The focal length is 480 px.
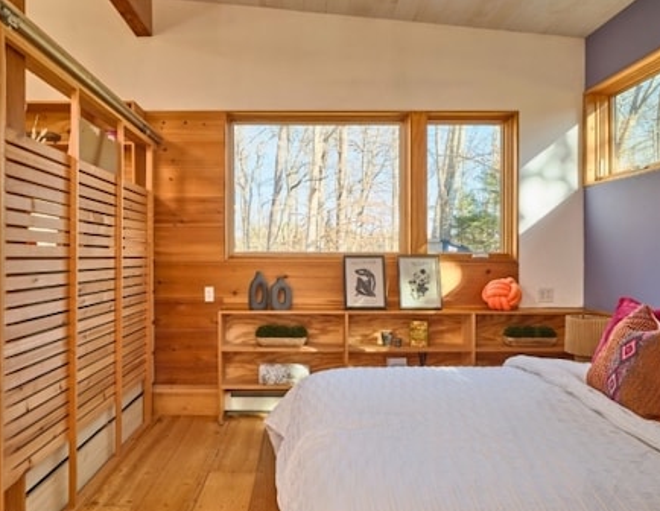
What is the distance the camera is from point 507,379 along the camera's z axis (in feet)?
7.29

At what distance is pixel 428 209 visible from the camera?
385 cm

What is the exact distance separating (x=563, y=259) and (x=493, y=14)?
185cm

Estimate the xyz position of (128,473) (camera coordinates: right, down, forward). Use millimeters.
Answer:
(-1141, 1237, 2534)

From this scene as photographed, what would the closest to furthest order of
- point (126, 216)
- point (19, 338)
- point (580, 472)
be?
point (580, 472) < point (19, 338) < point (126, 216)

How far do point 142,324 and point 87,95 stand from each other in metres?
1.63

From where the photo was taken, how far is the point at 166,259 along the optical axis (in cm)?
362

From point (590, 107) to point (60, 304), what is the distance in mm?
3841

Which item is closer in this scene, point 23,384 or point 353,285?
point 23,384

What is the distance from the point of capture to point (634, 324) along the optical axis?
196cm

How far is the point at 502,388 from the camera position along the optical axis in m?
2.06

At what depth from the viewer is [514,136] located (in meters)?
3.87

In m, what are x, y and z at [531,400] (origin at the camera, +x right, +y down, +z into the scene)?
(0.76, 0.56, 1.89)

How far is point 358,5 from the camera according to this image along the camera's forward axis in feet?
11.7

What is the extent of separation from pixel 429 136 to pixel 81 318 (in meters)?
2.88

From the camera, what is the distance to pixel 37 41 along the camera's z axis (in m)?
1.84

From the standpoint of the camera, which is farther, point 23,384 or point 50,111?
point 50,111

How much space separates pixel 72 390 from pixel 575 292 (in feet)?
11.6

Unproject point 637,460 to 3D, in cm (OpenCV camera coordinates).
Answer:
(83, 56, 137)

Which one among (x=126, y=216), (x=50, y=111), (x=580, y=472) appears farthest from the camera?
(x=50, y=111)

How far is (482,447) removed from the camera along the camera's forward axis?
1.42 meters

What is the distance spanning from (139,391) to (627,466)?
2925 mm

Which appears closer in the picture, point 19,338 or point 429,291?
point 19,338
